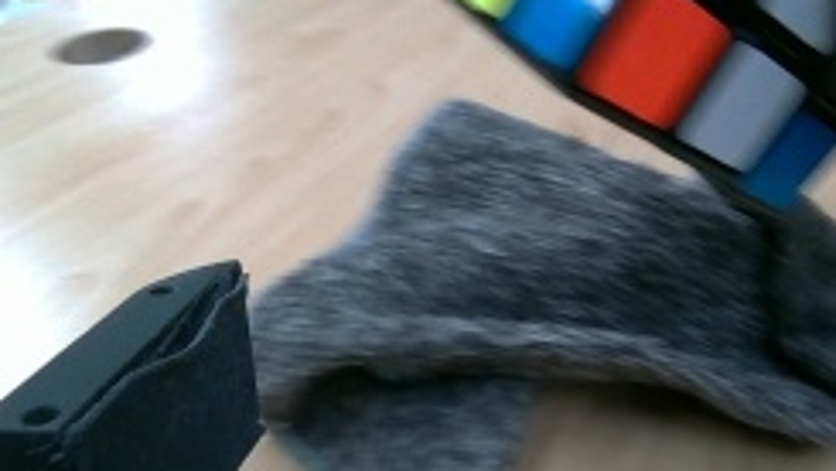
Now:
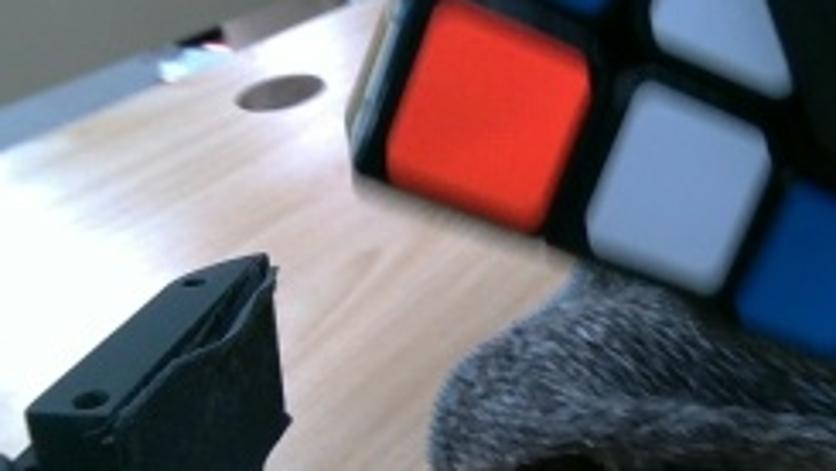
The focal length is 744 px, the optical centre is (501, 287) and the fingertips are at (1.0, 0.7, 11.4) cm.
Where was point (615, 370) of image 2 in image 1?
[397, 293]
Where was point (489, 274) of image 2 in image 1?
[306, 223]
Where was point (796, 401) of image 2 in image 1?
[545, 314]
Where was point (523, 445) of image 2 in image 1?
[312, 359]
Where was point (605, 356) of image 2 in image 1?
[389, 282]
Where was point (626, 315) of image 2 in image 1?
[409, 247]
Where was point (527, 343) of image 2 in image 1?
[321, 273]
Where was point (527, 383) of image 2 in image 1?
[317, 307]
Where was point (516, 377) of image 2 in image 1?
[309, 301]
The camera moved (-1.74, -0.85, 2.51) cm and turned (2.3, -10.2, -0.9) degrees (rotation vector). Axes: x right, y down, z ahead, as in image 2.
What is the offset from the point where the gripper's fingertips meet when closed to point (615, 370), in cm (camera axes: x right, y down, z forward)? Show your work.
Match in image 1: (397, 293)
Lens distortion: small
Corrected for the turn = (397, 293) rotated by (-2.3, 10.2, 0.9) degrees = (530, 322)
Parallax in x = 530 - 615 = -85 px
Pixels from centre = 530 - 501 = 29 px
Depth = (focal length * move right - pixels from centre * move ahead) / parallax = (744 * (-1.74) - 29 * 2.51) / (-85) = (-1294.56 - 72.79) / (-85) = -1367.35 / (-85) = 16.1 cm
Right of the camera = (x - centre x) * depth / focal length = (615 - 501) * 16.1 / 744 = 2.5 cm
Down from the camera = (y - centre y) * depth / focal length = (370 - 287) * 16.1 / 744 = 1.8 cm
Offset = (right, down, depth) - fingertips = (2.5, 1.8, 16.1) - (1.0, 0.7, 11.4) = (1.5, 1.1, 4.7) cm
Between the fingers? no
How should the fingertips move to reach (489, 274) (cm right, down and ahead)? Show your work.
Match in image 1: (306, 223)
Lens distortion: small
Corrected for the turn = (306, 223) rotated by (-2.3, 10.2, 0.9) degrees = (444, 253)
Parallax in x = 444 - 489 = -45 px
Pixels from centre = 444 - 501 = -57 px
Depth = (focal length * move right - pixels from centre * move ahead) / parallax = (744 * (-1.74) - (-57) * 2.51) / (-45) = (-1294.56 - (-143.07)) / (-45) = -1151.49 / (-45) = 25.6 cm
Right of the camera = (x - centre x) * depth / focal length = (489 - 501) * 25.6 / 744 = -0.4 cm
Down from the camera = (y - centre y) * depth / focal length = (274 - 287) * 25.6 / 744 = -0.4 cm
Offset = (right, down, depth) - fingertips = (-0.4, -0.4, 25.6) - (1.0, 0.7, 11.4) = (-1.4, -1.1, 14.2) cm
Between the fingers? no
